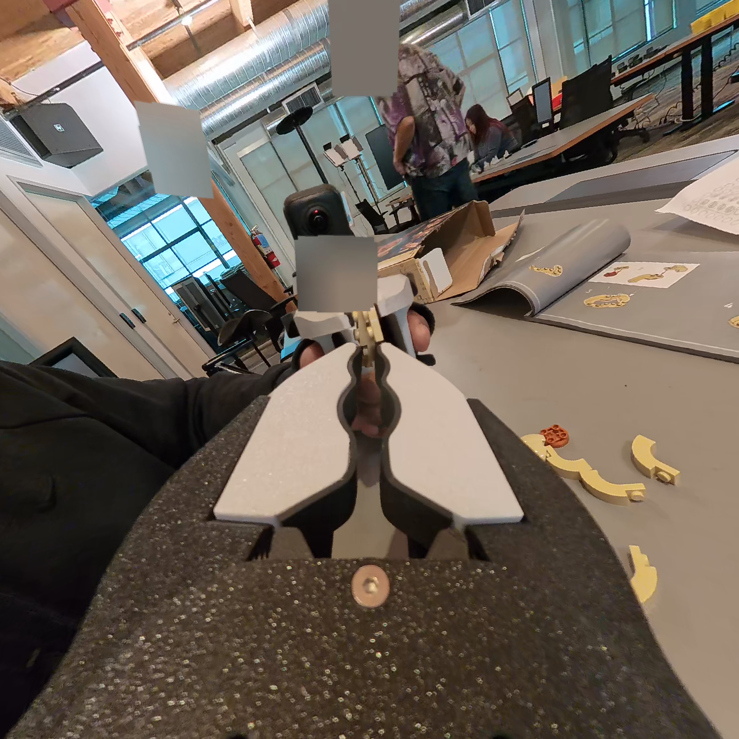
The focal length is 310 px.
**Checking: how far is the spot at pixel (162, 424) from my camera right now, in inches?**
13.4 inches.

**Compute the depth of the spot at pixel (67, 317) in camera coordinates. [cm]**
236.4 centimeters.

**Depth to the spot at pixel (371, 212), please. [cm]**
421.4 centimeters.

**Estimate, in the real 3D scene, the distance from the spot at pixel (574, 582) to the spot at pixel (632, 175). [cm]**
70.6 centimeters.

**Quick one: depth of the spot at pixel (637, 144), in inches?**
149.1 inches.

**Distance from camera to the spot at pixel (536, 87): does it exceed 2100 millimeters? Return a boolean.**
True

